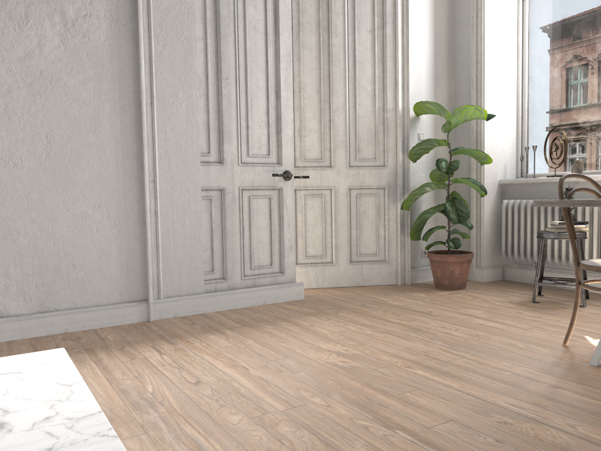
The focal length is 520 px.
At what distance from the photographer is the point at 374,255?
4.71m

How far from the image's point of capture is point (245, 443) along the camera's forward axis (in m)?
1.74

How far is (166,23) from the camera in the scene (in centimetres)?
352

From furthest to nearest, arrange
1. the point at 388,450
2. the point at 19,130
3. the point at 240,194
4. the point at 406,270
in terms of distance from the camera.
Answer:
1. the point at 406,270
2. the point at 240,194
3. the point at 19,130
4. the point at 388,450

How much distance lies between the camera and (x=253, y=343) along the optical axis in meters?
2.92

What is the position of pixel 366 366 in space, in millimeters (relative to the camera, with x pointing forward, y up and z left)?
(2501, -654, -317)

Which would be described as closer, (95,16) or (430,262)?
(95,16)

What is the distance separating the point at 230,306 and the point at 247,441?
2.11 m

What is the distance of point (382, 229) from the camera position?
4.71 metres

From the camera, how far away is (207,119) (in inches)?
147

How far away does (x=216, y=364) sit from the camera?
8.44 ft

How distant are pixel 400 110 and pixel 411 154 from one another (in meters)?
0.42

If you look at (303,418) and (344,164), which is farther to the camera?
(344,164)

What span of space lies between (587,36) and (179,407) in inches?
173

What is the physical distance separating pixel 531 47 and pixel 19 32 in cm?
423

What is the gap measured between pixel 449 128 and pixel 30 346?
353 cm

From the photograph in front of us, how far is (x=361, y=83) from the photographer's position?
4607mm

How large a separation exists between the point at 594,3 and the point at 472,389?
376cm

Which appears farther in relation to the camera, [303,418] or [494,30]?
[494,30]

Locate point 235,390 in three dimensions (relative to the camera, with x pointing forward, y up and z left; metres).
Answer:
(2.22, -0.68, 0.28)

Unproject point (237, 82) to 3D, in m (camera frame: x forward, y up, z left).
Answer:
(3.83, 1.08, 0.46)

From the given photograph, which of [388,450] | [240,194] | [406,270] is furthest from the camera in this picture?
[406,270]

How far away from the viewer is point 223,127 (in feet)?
12.4
